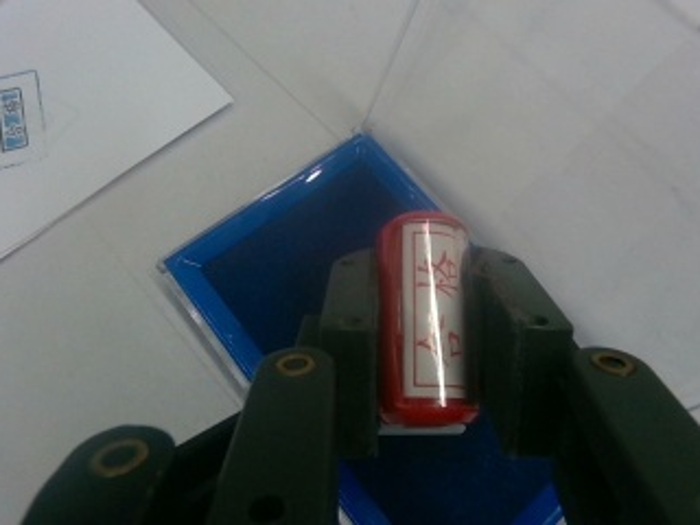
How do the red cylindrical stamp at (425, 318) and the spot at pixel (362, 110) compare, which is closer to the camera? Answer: The red cylindrical stamp at (425, 318).
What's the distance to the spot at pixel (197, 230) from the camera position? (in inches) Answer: About 6.9 in.
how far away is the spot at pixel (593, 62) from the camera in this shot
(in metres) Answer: About 0.207 m.
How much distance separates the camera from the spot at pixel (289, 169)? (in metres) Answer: About 0.186 m.
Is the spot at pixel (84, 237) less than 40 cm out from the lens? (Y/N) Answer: Y.
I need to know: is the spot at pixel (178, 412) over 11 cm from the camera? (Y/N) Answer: Y.
